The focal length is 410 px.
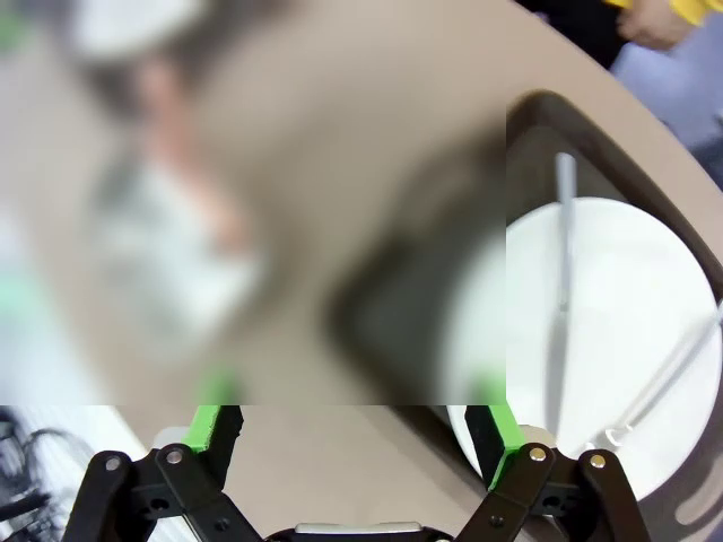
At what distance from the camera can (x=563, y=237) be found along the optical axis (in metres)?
0.313

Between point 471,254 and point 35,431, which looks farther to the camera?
point 35,431

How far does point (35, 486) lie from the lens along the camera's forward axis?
0.502 meters

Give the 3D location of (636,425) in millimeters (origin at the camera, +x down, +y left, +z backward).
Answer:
(124, -231, -276)

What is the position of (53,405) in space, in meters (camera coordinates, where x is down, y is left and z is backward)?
(0.210, 0.508, -0.515)

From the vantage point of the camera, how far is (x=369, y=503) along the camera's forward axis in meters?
0.307

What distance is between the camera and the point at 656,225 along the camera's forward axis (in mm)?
283

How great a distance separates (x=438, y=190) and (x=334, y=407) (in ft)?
0.646

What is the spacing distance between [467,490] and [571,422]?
0.101 meters

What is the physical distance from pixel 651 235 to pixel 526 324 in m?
0.135

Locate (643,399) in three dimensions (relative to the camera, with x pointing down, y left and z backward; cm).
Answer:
(10.2, -23.7, -27.9)

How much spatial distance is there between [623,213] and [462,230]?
13.9 centimetres

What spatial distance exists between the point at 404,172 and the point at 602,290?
0.635 feet

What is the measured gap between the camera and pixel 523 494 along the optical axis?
8.0 centimetres

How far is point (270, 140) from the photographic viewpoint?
0.359m

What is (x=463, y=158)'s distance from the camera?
33.3cm

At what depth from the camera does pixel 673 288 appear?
281 mm

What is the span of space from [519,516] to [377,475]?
26.1 cm

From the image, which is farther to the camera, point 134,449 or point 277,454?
point 134,449

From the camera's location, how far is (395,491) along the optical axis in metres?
0.306

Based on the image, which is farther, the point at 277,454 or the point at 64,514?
the point at 64,514
